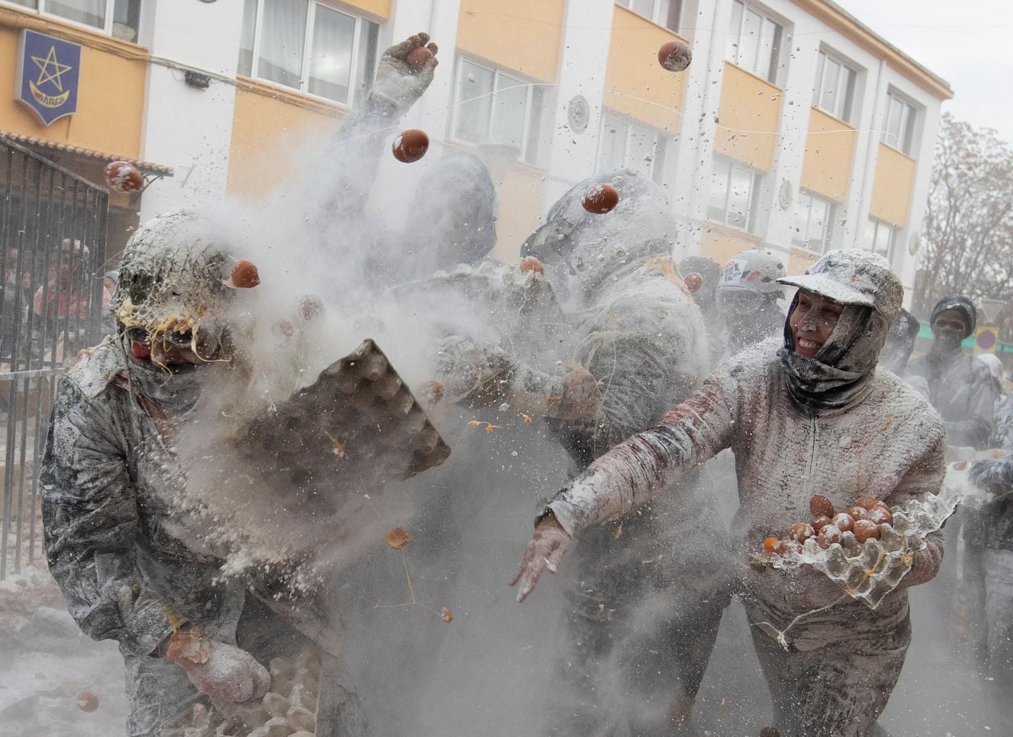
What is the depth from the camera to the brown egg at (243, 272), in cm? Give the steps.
Edge pixels: (230, 276), (259, 276)
Physical span across the line of sight ≈ 8.2 cm
Apparent span = 259 - 230 = 29 px
Focal length ≈ 840 px
Depth = focal length × physical span / apparent span = 840 × 8.2 / 29 = 237.5 cm
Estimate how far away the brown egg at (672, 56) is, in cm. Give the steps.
Edge pixels: (657, 56), (692, 56)
Physical span across the line of sight ≈ 15.2 cm
Apparent span = 692 - 657 = 35 px
Depth = focal length × physical span / apparent span = 840 × 15.2 / 35 = 364.8 cm
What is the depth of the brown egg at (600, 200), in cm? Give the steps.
Edge pixels: (582, 199), (619, 199)
Physical span across the line of sight ≈ 14.1 cm
Apparent span = 619 - 582 = 37 px
Depth = focal length × physical span / apparent span = 840 × 14.1 / 37 = 320.1 cm
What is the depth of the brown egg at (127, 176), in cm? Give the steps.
Edge pixels: (104, 176), (144, 177)
Physical span across the line of sight ≈ 13.2 cm
Apparent span = √((144 - 104)² + (177 - 176)²) = 40 px
Depth = focal length × physical span / apparent span = 840 × 13.2 / 40 = 277.2 cm
